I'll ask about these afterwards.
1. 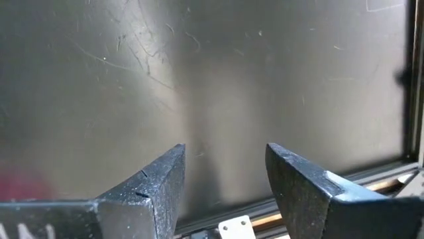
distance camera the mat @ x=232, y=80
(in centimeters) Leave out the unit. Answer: 27.8
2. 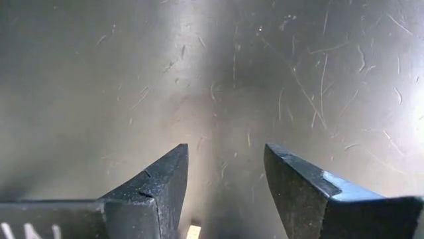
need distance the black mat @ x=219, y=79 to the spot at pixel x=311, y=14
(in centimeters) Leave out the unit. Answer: 10.9
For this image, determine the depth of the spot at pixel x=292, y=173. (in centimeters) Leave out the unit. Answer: 7.6
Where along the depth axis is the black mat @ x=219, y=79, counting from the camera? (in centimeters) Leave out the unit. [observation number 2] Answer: 22.4
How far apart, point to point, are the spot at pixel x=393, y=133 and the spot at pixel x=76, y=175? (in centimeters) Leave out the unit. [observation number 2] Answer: 36.9
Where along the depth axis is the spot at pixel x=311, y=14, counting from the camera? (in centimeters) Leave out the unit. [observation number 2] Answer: 20.8
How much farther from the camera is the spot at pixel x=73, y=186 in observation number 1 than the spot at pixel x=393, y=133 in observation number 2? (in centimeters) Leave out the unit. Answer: 8.1
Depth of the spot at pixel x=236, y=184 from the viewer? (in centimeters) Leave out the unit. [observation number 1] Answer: 34.0
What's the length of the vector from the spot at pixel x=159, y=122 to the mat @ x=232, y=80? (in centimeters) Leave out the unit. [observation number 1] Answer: 11.2
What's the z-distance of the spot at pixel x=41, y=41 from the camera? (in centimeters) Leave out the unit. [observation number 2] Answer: 21.6
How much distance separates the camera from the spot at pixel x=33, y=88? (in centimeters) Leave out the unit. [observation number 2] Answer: 22.8
